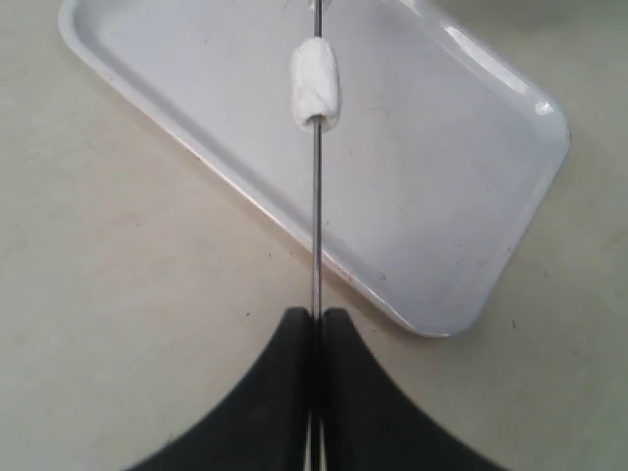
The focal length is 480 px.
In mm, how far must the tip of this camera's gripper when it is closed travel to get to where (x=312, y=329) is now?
18

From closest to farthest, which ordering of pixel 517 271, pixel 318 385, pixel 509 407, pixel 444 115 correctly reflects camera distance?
pixel 318 385 → pixel 509 407 → pixel 517 271 → pixel 444 115

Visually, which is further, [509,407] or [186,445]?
[509,407]

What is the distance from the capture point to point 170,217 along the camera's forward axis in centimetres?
22.4

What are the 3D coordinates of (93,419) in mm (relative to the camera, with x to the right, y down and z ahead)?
(-83, 78, 186)

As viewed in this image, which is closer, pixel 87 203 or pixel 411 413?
pixel 411 413

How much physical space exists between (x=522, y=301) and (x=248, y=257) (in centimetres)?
15.0

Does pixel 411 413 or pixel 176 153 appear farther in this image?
pixel 176 153

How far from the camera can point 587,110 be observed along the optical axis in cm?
33.8

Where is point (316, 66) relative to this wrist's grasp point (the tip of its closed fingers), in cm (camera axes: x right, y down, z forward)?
(-0.1, -7.0, 0.5)

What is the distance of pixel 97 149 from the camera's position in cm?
22.7

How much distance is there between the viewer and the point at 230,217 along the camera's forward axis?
232 mm

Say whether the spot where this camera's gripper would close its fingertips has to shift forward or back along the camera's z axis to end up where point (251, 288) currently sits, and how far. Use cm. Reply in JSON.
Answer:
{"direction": "forward", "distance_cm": 10.3}

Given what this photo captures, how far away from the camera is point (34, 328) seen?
0.19 meters

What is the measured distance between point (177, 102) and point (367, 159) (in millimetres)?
105

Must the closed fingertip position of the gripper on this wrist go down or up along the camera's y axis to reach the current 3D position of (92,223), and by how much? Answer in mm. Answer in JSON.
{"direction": "up", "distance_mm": 28}

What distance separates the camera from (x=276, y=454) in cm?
6.1

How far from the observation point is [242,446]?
63 millimetres

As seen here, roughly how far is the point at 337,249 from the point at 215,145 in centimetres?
8.0

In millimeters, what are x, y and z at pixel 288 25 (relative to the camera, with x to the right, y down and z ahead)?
(-14, -111, 286)

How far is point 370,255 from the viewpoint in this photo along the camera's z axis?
0.807ft

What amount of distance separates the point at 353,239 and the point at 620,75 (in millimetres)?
268

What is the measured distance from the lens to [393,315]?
228mm

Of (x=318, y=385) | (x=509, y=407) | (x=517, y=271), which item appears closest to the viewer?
(x=318, y=385)

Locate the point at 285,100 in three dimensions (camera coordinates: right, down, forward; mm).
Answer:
(-15, -62, 265)

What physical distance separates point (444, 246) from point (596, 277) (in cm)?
9.8

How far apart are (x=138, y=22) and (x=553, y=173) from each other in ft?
0.83
